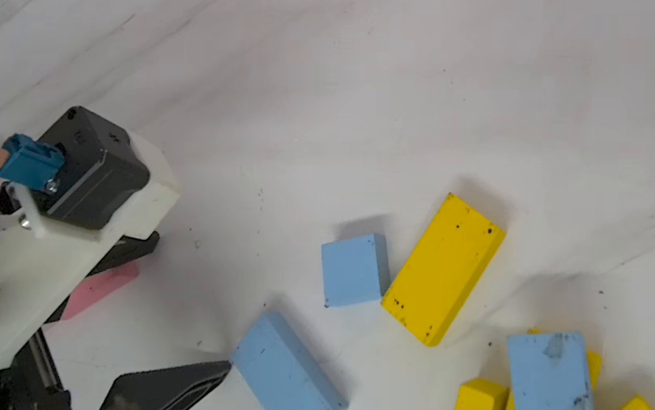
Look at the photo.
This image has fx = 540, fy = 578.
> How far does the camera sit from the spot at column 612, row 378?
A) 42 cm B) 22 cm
B)
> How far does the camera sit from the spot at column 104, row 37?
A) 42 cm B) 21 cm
A)
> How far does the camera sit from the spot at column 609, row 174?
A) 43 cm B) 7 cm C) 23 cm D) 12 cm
C)
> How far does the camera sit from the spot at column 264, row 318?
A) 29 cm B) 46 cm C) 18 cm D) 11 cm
A)
